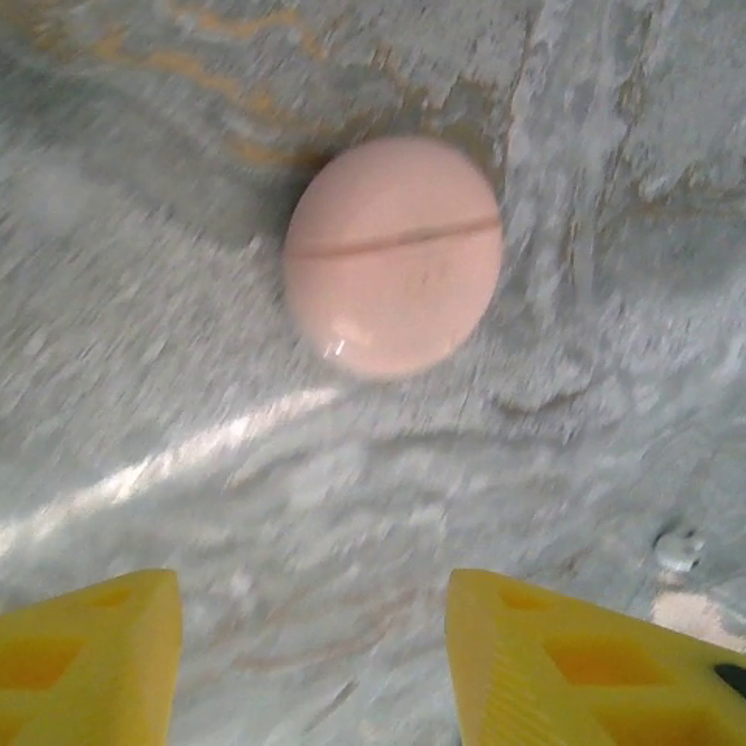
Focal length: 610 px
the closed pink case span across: 0.047 m
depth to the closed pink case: 0.117 m
